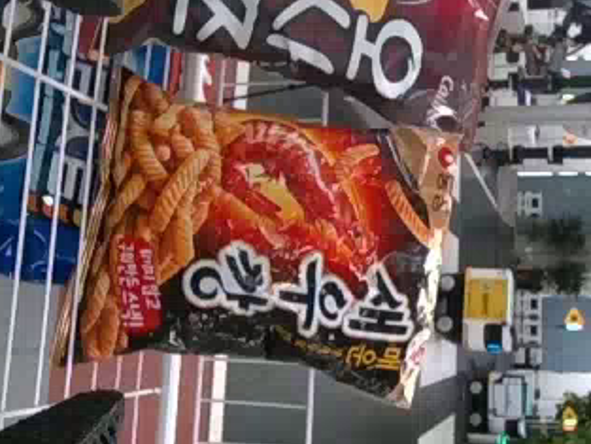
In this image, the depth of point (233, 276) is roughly 402mm.
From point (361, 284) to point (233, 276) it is 72mm.
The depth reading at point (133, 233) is 410mm.
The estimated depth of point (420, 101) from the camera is 446mm.
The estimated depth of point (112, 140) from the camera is 425mm.
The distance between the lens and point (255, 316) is 407mm.
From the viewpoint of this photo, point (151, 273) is 406mm away.
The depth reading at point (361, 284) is 420mm.
